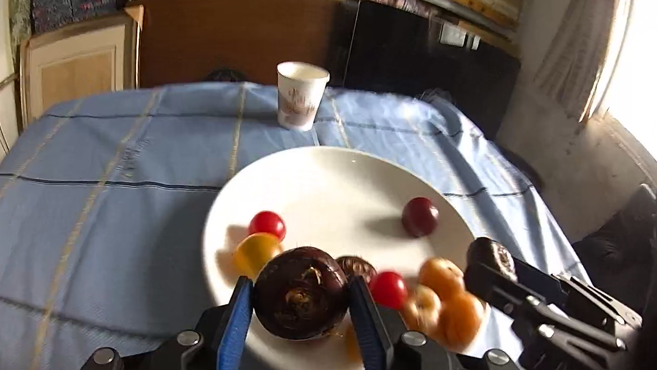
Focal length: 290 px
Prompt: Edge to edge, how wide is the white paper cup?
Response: 6.2 cm, roughly.

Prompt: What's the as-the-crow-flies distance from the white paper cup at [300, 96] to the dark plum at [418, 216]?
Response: approx 22.1 cm

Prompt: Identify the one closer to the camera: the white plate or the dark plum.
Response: That would be the dark plum.

